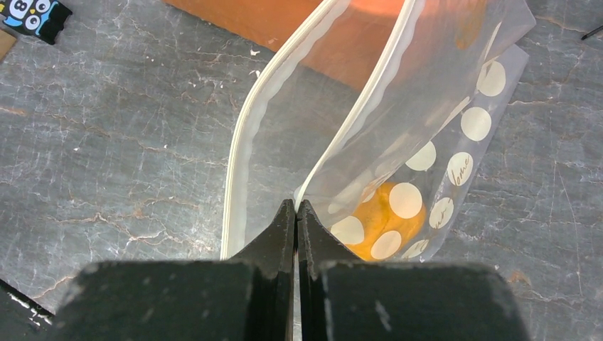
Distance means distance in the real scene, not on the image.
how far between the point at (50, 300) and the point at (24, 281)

~37 millimeters

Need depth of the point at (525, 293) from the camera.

~288 millimeters

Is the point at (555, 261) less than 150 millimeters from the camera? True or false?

false

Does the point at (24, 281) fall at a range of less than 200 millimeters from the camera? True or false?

false

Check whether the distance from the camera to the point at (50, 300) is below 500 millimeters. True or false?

true

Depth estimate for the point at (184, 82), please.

~343 millimeters

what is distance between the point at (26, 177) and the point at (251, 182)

~259 millimeters

